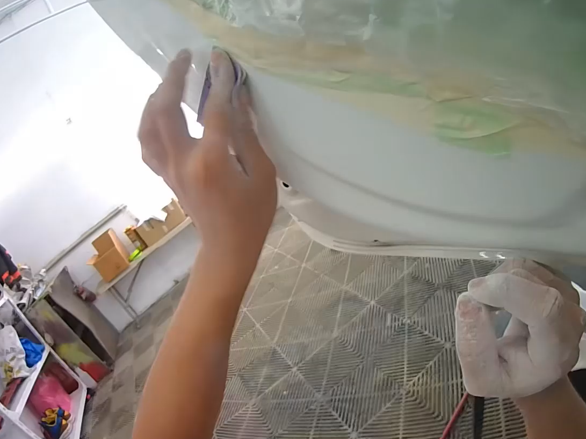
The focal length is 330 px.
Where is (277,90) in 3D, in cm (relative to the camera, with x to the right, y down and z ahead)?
(-1.0, -8.5, 20.4)

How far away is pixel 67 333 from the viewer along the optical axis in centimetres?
174.6

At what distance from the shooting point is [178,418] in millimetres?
237

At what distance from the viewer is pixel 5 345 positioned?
1.265m

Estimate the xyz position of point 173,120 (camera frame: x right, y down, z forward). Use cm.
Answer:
(-7.9, -6.9, 20.5)

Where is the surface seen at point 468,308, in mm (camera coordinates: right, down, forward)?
(90, 43, 146)

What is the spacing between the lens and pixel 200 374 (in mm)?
243

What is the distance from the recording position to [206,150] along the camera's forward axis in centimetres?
20.4

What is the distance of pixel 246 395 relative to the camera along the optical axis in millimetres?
1136

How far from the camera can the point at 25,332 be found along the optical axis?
1695 mm

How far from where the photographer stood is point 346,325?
123.5cm

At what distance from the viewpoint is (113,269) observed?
227.7 centimetres
